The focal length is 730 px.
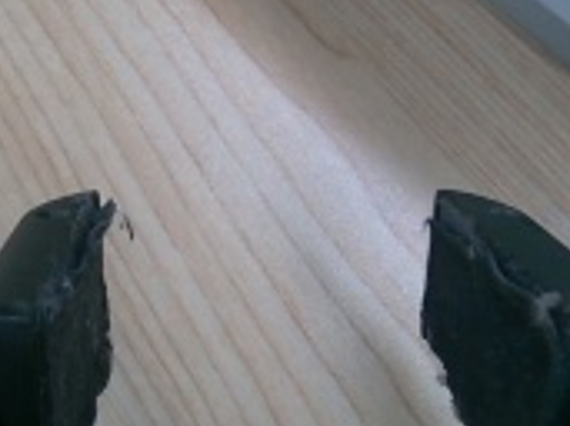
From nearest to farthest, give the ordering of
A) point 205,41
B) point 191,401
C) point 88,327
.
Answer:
point 88,327 → point 191,401 → point 205,41

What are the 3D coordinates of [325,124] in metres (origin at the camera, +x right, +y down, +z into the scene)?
(0.009, -0.020, 0.168)

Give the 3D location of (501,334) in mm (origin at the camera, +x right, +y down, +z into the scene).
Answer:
(24, 14, 84)

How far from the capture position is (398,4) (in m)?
0.175

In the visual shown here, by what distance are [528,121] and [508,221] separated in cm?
7.5

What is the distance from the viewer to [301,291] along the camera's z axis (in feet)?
0.514

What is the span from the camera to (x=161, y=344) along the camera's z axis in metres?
0.157

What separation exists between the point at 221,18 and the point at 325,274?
0.071 metres

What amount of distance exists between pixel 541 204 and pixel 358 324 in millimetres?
45

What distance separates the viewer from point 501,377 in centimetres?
8.5

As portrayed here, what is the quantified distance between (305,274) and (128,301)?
0.131 ft

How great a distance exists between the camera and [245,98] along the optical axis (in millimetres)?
173

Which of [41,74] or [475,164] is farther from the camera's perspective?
[41,74]

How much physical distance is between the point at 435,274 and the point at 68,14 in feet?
0.428

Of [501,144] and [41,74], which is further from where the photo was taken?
[41,74]

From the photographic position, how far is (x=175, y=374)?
154 millimetres

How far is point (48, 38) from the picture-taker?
0.186m

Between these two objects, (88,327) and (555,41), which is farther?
(555,41)

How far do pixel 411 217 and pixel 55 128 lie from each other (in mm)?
89

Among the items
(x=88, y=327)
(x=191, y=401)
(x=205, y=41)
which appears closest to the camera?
(x=88, y=327)

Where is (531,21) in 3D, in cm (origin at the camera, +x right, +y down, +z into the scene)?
(5.3, -4.2, 16.4)

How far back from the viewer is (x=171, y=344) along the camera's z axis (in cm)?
15.6

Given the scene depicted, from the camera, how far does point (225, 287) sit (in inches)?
6.25
